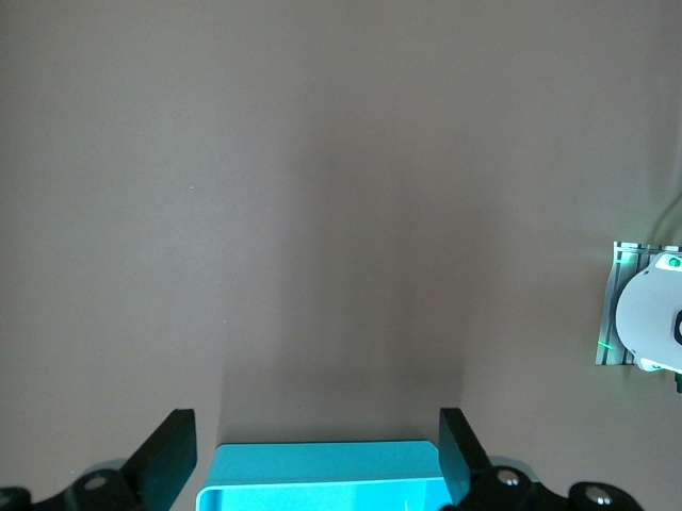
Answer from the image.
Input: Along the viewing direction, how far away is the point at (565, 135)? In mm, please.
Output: 585mm
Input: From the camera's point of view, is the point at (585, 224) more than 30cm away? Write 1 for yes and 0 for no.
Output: 1
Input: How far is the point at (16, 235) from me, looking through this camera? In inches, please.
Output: 18in
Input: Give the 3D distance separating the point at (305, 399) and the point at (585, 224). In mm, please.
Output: 478mm
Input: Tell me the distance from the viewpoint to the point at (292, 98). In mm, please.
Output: 503mm
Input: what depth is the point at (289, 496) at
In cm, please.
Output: 56cm
